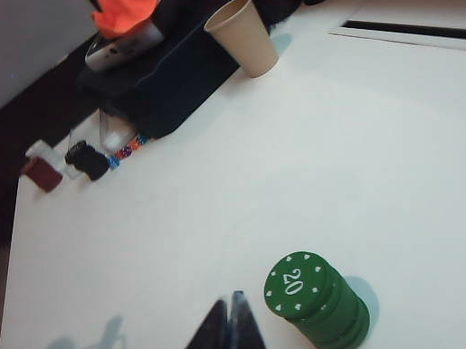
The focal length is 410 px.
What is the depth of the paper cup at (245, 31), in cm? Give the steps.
Physical span ≈ 10.8 cm
Opposite edges: (221, 6), (276, 63)
Span in pixels = √((276 − 221)² + (63 − 6)²) = 79 px
Depth = focal length × physical span ÷ span in pixels = 410 × 10.8 ÷ 79 = 56.1 cm
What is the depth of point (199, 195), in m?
0.45
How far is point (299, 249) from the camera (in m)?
0.32
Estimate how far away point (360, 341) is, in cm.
24.0
